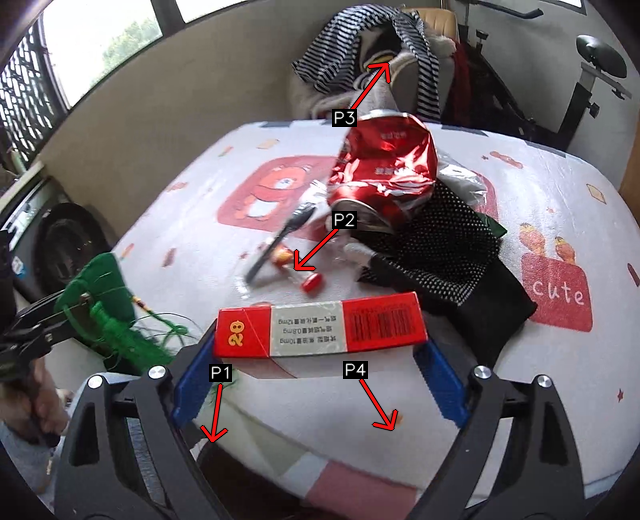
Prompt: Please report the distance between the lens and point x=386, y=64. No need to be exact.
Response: about 52 cm

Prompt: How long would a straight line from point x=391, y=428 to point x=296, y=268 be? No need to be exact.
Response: about 16 cm

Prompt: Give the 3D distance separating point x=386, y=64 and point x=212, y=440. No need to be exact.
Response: about 84 cm

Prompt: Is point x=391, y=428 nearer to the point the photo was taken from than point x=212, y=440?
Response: yes

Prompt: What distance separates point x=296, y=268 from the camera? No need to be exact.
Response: about 23 cm

